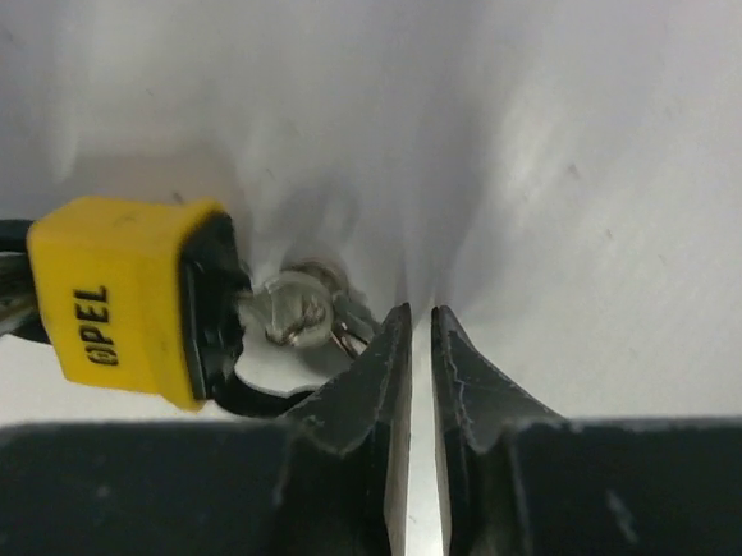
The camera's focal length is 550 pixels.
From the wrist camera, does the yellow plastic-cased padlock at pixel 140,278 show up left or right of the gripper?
left
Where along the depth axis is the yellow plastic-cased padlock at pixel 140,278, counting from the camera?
12.1 cm
